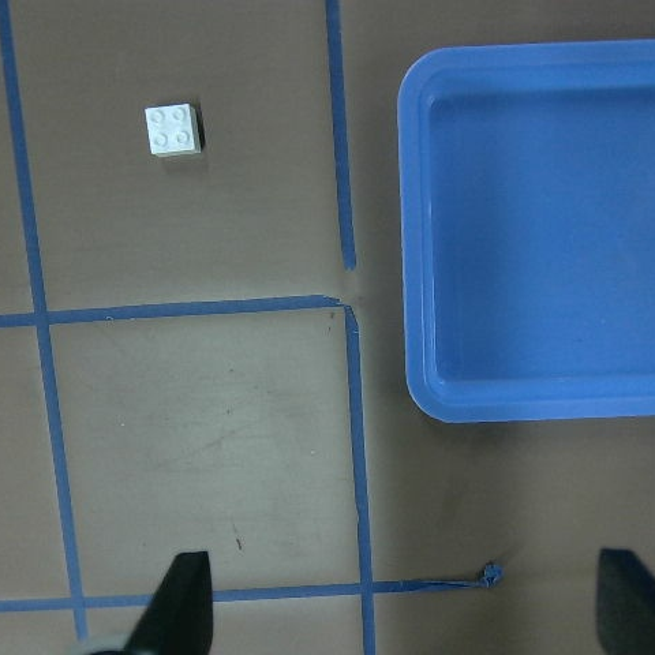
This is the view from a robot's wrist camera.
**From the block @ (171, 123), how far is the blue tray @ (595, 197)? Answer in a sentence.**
The real-world distance between the block @ (171, 123) and the blue tray @ (595, 197) is approximately 32.2 cm.

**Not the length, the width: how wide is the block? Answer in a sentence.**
The breadth of the block is about 3.8 cm.

